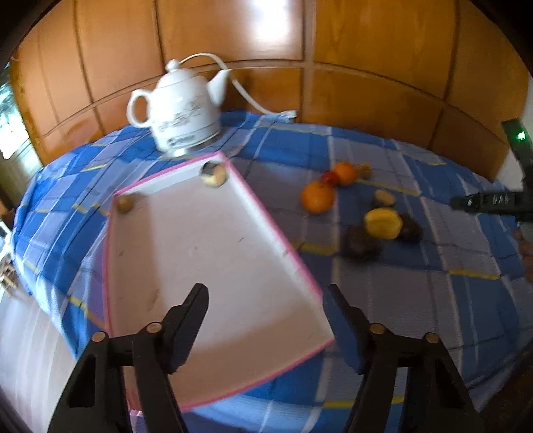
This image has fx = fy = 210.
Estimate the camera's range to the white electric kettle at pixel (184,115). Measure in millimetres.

The depth is 308mm.

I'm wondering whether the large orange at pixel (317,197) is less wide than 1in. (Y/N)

N

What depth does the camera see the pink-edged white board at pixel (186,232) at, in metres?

Roughly 0.236m.

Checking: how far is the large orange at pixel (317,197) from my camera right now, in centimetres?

23.9cm from the camera.

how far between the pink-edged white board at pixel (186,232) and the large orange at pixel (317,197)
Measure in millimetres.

approx 164mm

